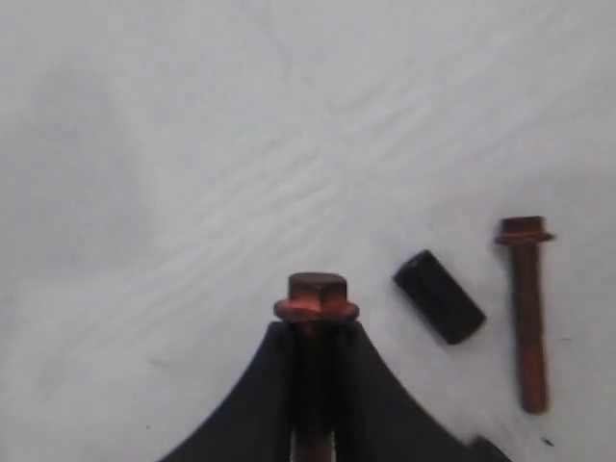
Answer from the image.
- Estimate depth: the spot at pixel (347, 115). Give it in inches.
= 7.2
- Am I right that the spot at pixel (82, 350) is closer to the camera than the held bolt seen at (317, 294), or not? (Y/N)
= N.
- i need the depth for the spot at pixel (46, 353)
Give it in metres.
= 0.195
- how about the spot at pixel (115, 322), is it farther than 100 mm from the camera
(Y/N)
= Y.
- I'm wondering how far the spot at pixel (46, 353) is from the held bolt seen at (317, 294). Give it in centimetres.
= 15.0
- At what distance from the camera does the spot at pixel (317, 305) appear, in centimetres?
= 10.2
